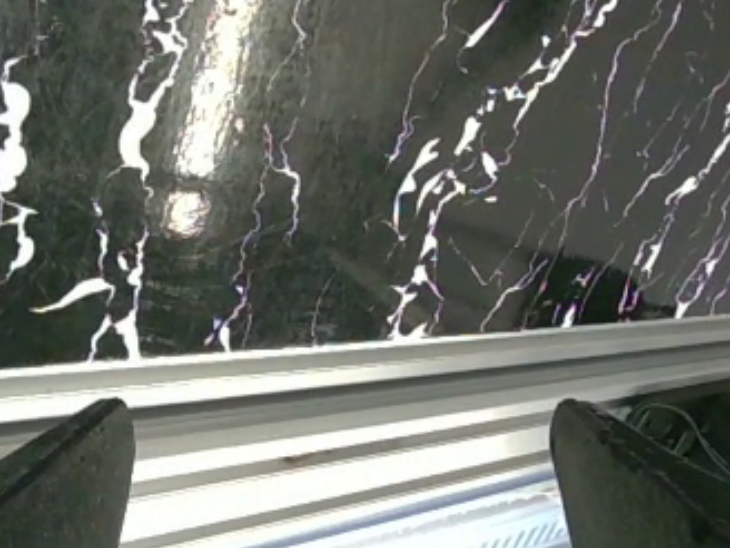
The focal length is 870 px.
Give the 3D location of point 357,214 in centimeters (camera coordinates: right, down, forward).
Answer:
(-0.3, -2.0, 29.9)

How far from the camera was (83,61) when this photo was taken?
215 mm

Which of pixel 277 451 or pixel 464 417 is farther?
pixel 464 417

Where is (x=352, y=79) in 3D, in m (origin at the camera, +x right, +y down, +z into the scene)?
(-0.004, -0.059, 0.267)

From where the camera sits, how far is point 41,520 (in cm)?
10.4

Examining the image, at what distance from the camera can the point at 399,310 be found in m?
0.340

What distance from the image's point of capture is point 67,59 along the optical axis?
213 millimetres

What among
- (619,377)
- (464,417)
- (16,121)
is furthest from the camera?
(619,377)

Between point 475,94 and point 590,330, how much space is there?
183 millimetres

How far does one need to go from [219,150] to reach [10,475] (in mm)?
159

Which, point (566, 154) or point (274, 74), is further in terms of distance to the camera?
point (566, 154)

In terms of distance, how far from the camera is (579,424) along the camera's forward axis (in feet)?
0.451

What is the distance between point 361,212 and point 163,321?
7.6cm

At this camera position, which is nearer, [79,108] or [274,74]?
[79,108]

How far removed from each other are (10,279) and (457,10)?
15.7 cm

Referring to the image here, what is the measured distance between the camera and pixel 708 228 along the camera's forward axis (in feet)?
1.491

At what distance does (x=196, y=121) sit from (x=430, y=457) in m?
0.226

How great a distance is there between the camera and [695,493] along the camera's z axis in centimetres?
10.0

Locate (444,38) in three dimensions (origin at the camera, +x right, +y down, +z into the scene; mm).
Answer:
(25, -75, 280)

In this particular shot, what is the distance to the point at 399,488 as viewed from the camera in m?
0.411

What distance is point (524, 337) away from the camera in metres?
0.405

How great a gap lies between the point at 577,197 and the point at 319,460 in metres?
0.156

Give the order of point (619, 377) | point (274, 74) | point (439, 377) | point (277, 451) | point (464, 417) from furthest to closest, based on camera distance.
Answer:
point (619, 377)
point (464, 417)
point (439, 377)
point (277, 451)
point (274, 74)
